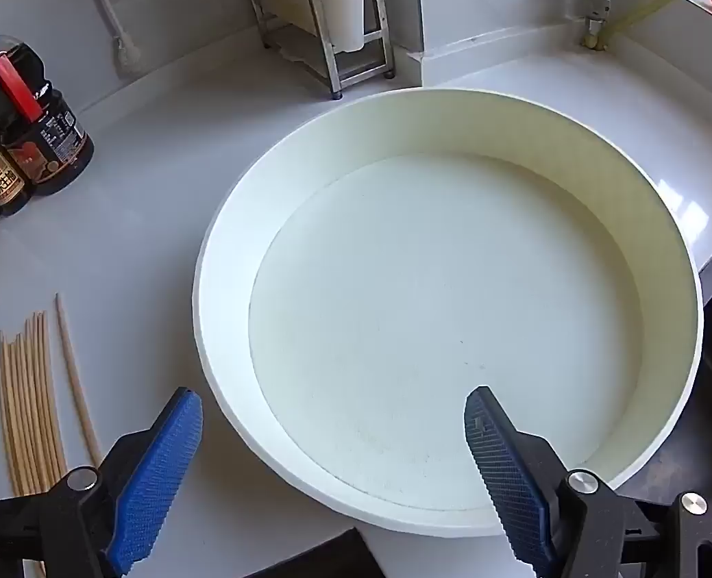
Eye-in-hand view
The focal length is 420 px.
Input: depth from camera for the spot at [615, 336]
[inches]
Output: 9.0 in
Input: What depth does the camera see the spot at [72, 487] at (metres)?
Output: 0.061 m
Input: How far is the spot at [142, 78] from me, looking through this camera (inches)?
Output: 19.1 in
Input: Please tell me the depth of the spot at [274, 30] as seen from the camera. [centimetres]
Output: 52.6 cm
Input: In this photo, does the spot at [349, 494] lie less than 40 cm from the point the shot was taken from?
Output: yes
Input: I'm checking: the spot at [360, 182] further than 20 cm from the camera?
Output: yes
